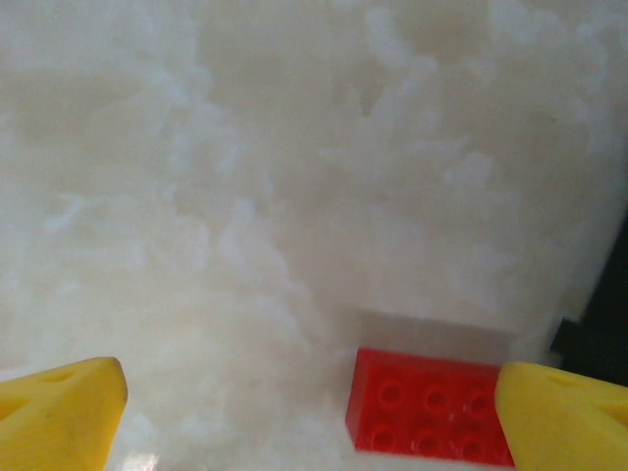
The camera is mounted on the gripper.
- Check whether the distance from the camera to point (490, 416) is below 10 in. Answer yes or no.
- Yes.
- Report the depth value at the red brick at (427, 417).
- Around 134 mm.
